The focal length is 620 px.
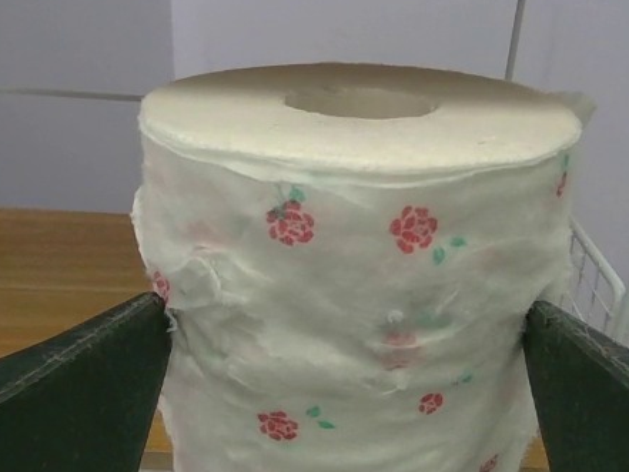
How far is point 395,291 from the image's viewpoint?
111mm

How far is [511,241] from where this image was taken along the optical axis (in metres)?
0.12

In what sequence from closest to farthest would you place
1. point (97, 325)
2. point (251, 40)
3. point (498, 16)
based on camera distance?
point (97, 325) → point (498, 16) → point (251, 40)

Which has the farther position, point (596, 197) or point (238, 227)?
point (596, 197)

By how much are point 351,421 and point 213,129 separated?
0.207 feet

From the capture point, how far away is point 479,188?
10.7 centimetres

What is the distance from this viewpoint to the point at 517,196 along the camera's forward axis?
0.11 meters

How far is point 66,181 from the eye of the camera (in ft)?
1.98

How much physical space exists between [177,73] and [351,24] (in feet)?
0.61

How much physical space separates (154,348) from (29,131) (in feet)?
1.61

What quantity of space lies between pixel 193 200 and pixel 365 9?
433 mm

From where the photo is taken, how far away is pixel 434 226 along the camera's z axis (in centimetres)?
10.7

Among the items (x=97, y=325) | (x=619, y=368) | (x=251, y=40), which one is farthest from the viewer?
(x=251, y=40)

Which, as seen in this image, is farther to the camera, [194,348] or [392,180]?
[194,348]

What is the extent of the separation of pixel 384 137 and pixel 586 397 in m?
0.06

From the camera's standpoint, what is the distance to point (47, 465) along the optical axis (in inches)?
3.77

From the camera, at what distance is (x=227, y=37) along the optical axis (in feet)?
1.87

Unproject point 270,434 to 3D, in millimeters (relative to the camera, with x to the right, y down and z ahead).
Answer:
(-9, 40, 126)

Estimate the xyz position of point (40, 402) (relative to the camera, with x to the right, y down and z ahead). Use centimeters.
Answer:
(-4.0, 2.5, 9.4)

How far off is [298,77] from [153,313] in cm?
7.8

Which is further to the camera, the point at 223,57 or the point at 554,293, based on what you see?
the point at 223,57

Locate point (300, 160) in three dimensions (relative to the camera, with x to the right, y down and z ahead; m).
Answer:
(-0.002, -0.013, 0.107)

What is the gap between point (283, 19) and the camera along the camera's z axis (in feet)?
1.77
